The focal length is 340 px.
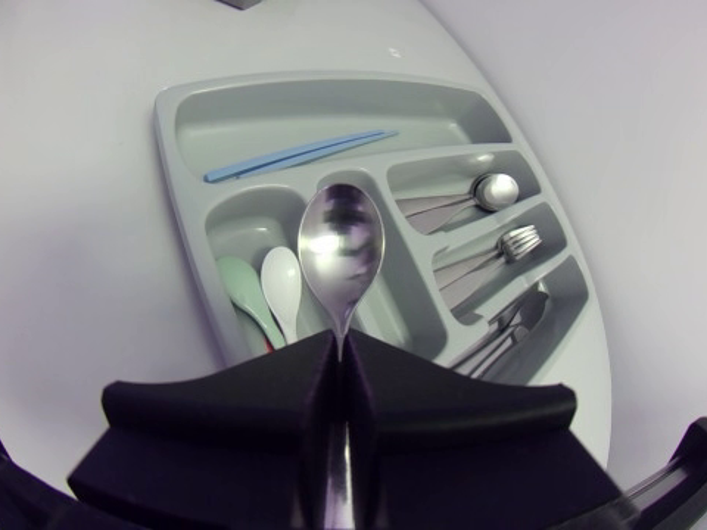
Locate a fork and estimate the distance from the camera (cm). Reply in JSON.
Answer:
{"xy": [517, 240], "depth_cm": 32.7}

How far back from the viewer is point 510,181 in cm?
33.9

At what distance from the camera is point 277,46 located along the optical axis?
0.279 meters

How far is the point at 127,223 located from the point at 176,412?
16.8 centimetres

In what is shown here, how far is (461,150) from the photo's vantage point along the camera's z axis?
0.859 feet

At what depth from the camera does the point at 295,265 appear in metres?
0.193

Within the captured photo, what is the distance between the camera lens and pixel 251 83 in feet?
0.630

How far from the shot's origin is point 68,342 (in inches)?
4.86

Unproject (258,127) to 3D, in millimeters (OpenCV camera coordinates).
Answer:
(-71, -102, 227)

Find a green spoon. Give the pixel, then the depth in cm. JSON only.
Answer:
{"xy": [240, 287], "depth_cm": 17.7}

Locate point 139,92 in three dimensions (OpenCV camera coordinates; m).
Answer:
(-0.160, -0.128, 0.188)

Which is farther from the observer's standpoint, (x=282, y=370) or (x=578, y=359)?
(x=578, y=359)

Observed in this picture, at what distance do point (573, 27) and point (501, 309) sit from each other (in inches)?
20.97

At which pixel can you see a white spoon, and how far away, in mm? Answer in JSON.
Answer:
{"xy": [280, 280], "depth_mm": 189}

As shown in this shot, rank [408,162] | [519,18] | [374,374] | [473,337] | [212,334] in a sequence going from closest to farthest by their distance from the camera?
[374,374], [212,334], [473,337], [408,162], [519,18]

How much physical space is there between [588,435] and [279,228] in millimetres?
464

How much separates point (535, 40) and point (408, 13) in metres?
0.249

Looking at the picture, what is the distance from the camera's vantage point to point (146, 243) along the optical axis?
16.4 cm

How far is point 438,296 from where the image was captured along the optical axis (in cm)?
19.8

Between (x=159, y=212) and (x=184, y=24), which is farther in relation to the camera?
(x=184, y=24)
